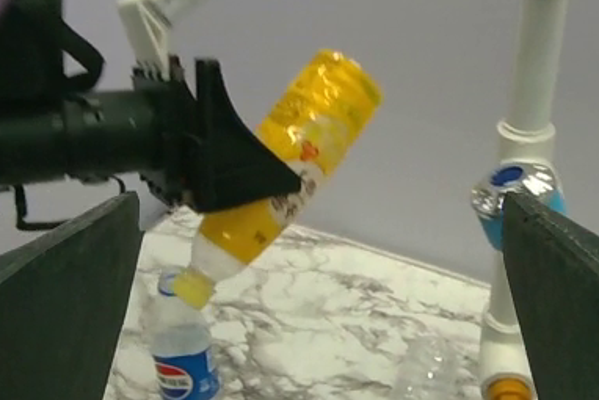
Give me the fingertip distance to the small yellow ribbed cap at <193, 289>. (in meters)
0.330 m in a straight line.

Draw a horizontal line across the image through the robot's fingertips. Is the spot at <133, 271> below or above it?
The spot at <133, 271> appears below the robot's fingertips in the image.

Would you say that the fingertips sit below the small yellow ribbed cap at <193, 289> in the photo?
No.

